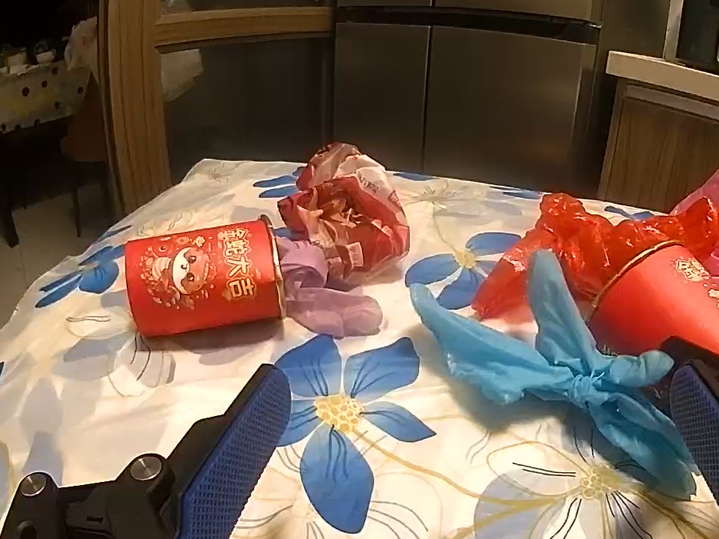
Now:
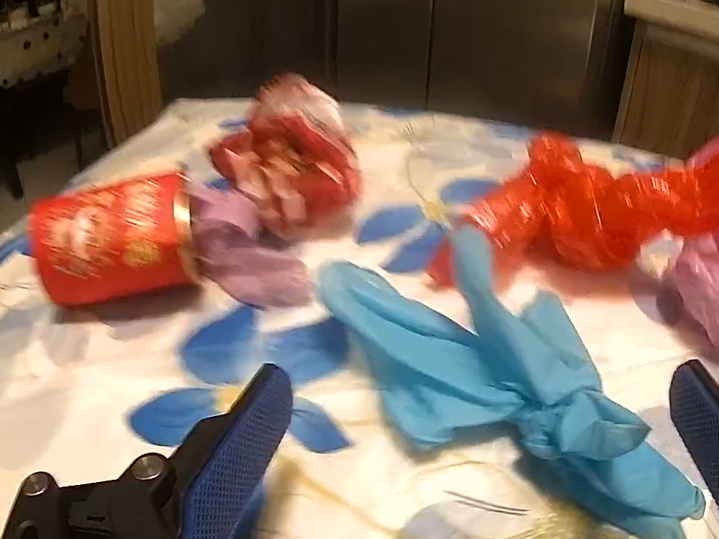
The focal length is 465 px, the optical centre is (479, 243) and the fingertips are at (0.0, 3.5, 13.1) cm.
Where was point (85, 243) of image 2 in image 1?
[182, 278]
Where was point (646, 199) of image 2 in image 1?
[642, 240]
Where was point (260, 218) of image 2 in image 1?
[328, 264]
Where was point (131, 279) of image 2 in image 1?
[223, 311]
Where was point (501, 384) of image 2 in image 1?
[559, 362]
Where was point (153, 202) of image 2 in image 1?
[245, 245]
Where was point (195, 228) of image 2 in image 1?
[281, 269]
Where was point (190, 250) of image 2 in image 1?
[281, 286]
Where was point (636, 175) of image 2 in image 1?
[632, 222]
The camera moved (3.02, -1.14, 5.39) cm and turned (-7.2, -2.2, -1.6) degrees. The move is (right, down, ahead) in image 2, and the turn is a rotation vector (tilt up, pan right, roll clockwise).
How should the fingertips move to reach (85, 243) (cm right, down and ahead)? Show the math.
Match in image 1: (182, 278)
Lens distortion: too large to triangulate
Depth by eye ≈ 14.3 cm
Right of the camera ≈ -16.7 cm
Down from the camera ≈ 0.0 cm
Offset = (right, down, depth) − fingertips = (-16.7, 0.0, 14.3) − (0.0, 3.5, 13.1) = (-16.7, -3.5, 1.2) cm
Between the fingers? no
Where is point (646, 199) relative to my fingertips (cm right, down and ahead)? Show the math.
Match in image 1: (642, 240)
Lens distortion: small
Corrected for the turn = (642, 240) rotated by (7.2, 2.2, 1.6) degrees = (665, 186)
Disparity in x = 665 − 646 = 19 px
Pixels from centre = 665 − 479 = 186 px
Depth = (focal length × move right − pixels from centre × move ahead) / disparity = (465 × 3.02 − 186 × 5.39) / 19 = (1404.3 − 1002.54) / 19 = 401.76 / 19 = 21.1 cm
Right of the camera ≈ 8.0 cm
Down from the camera ≈ -2.1 cm
Offset = (right, down, depth) − fingertips = (8.0, -2.1, 21.1) − (0.0, 3.5, 13.1) = (8.0, -5.6, 8.0) cm
Between the fingers? no
